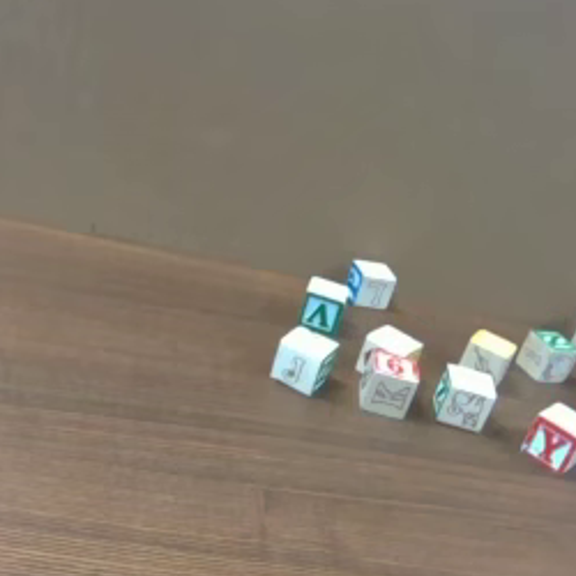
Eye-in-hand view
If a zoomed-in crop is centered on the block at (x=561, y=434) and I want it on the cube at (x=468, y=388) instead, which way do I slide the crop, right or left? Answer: left
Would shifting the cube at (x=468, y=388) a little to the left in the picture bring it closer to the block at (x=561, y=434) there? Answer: no
